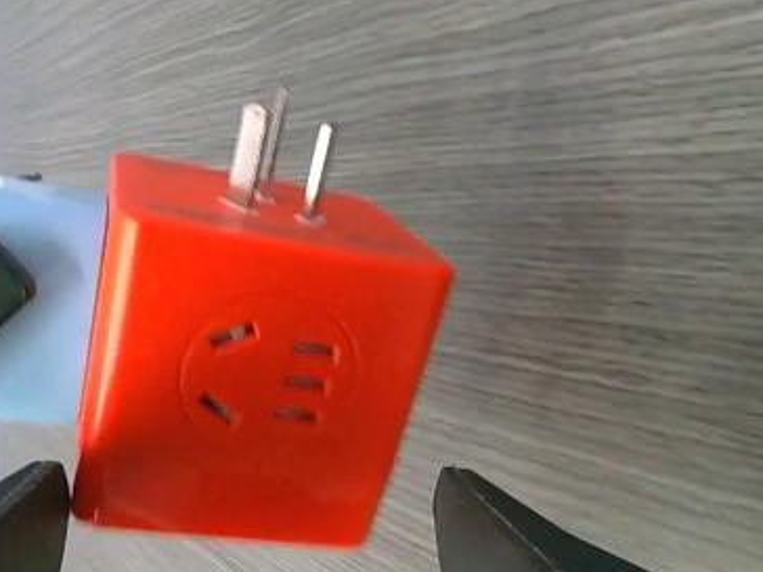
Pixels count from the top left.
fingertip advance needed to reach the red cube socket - 0.4 in.
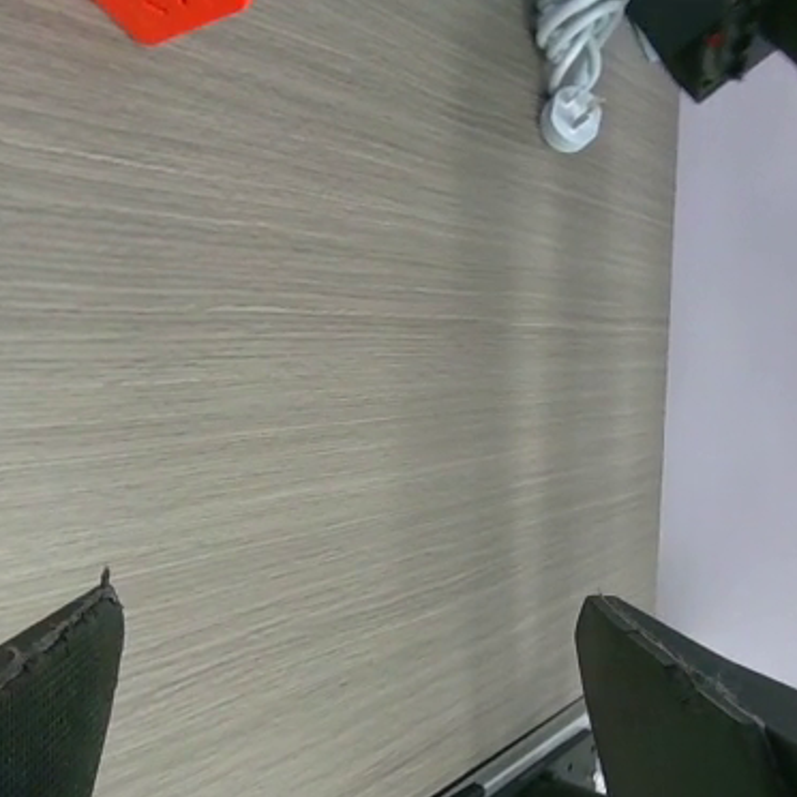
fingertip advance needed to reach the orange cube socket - 9.2 in.
